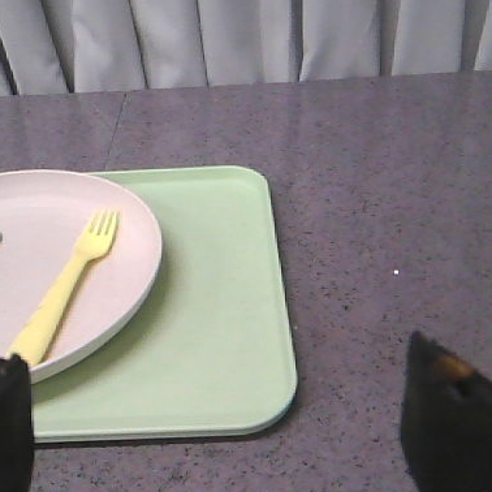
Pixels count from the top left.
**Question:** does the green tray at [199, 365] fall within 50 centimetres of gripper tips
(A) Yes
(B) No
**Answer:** A

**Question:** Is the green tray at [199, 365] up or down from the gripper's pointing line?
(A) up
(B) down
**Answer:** B

